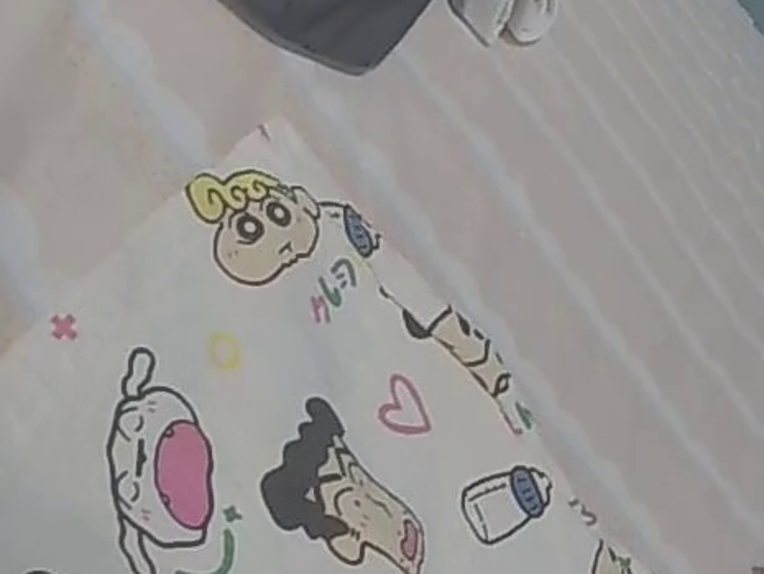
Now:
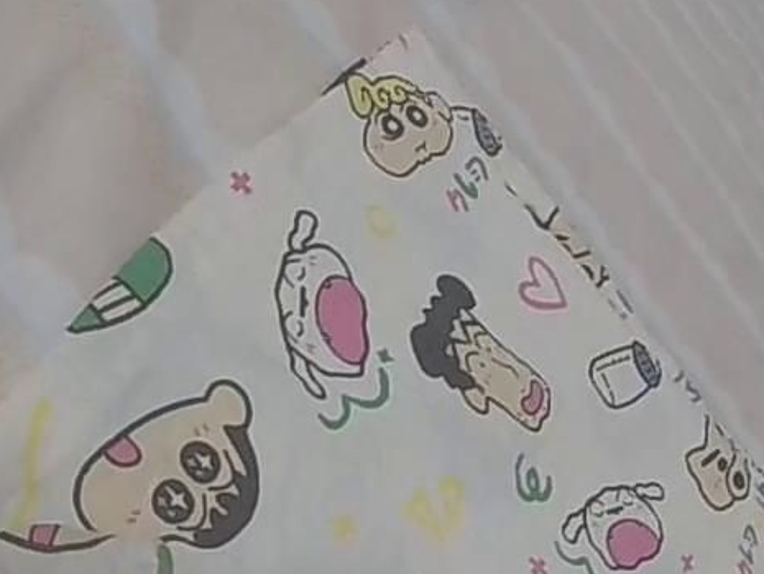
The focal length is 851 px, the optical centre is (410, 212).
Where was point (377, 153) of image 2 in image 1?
[229, 262]
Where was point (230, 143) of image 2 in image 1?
[64, 279]
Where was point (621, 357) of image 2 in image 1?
[497, 485]
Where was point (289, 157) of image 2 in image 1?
[124, 284]
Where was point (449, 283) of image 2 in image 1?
[318, 408]
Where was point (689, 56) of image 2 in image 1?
[619, 128]
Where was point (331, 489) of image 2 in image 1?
out of view
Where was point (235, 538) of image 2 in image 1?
out of view
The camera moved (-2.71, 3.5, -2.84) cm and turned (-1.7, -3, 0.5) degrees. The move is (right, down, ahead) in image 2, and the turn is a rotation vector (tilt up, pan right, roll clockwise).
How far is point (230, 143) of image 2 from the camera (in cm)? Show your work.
Same point in image 1: (64, 279)
Lens distortion: too large to triangulate
Depth by eye ≈ 25.6 cm
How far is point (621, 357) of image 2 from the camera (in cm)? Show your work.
Same point in image 1: (497, 485)
Lens distortion: too large to triangulate
Depth by eye ≈ 32.9 cm
